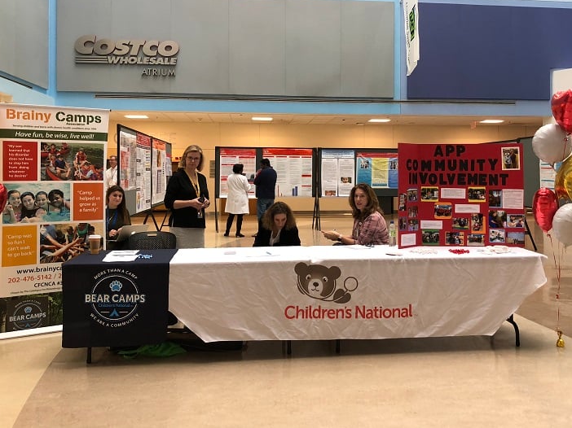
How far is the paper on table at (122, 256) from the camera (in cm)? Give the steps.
Endpoints: (104, 257), (138, 255)
Actual span ≈ 24.7 cm
Span in the image = sqrt((138 - 104)^2 + (257 - 255)^2) = 34 px
Focal length ≈ 510 px
Distance from the camera = focal length * actual span / span in the image = 510 * 24.7 / 34 = 370.5 cm
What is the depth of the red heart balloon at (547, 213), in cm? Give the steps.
Endpoints: (553, 190), (540, 228)
Actual span ≈ 34.4 cm
Span in the image = sqrt((553 - 540)^2 + (228 - 190)^2) = 40 px
Distance from the camera = focal length * actual span / span in the image = 510 * 34.4 / 40 = 438.6 cm
